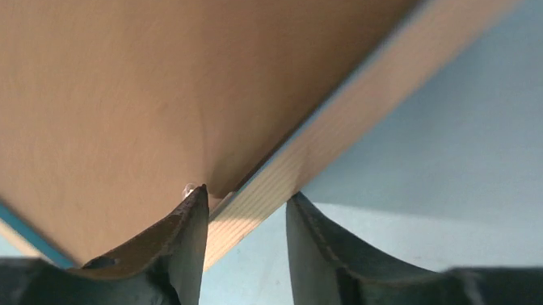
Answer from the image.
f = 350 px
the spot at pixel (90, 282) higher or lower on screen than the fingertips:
lower
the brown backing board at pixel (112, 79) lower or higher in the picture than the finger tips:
higher
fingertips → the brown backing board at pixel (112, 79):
3.0 in
